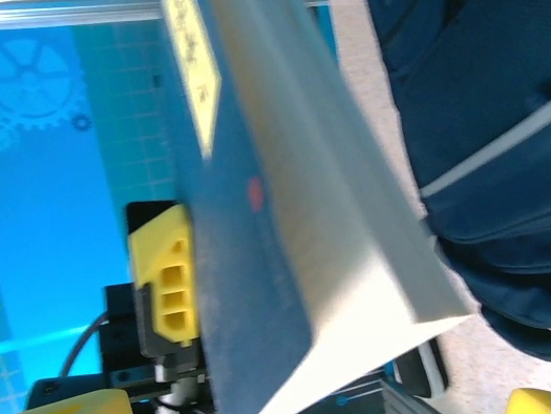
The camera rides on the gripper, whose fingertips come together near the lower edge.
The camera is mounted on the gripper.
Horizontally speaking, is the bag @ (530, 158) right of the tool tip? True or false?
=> true
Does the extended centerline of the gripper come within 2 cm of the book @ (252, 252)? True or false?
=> false
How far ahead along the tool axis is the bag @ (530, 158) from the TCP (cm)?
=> ~18.4 cm
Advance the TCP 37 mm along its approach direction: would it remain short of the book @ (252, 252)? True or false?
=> false
